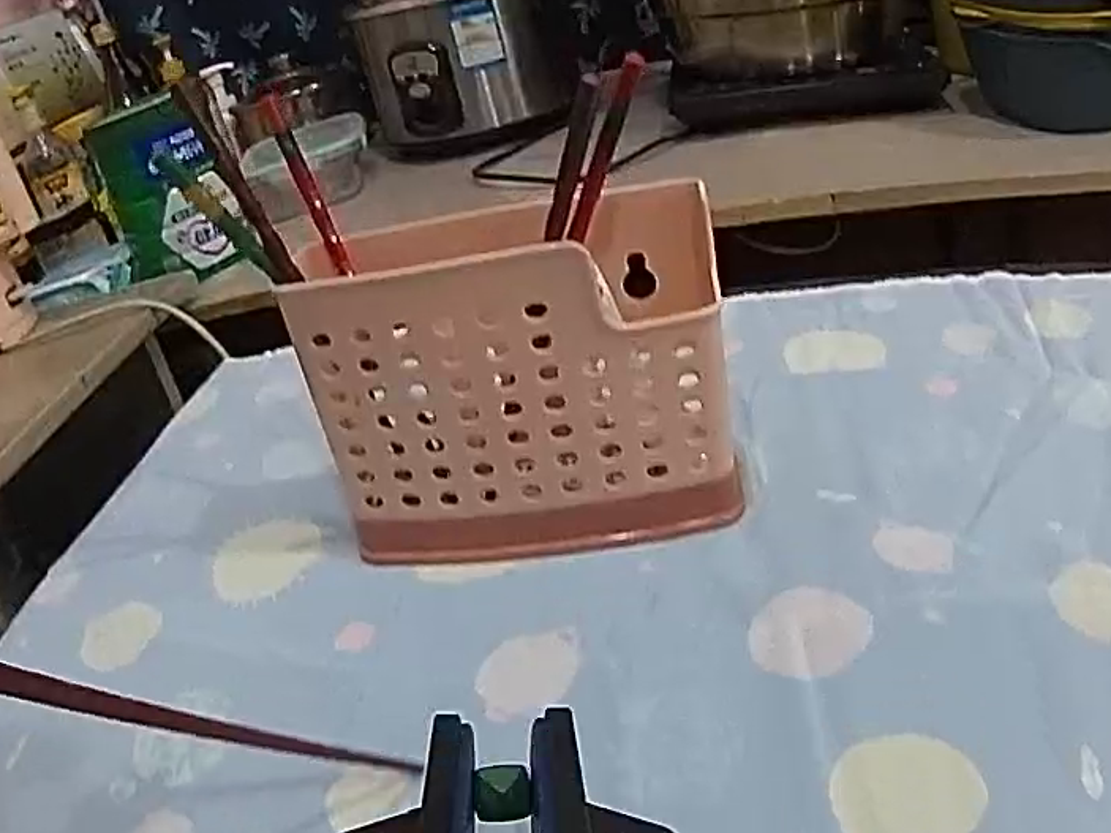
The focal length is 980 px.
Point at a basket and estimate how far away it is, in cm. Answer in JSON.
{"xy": [512, 394], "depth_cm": 40.9}
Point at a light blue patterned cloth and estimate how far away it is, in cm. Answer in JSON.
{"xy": [1031, 686], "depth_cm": 31.0}
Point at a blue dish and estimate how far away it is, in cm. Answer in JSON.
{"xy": [1048, 79], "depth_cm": 69.4}
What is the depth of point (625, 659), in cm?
37.8
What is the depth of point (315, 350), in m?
0.415
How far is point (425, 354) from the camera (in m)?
0.403
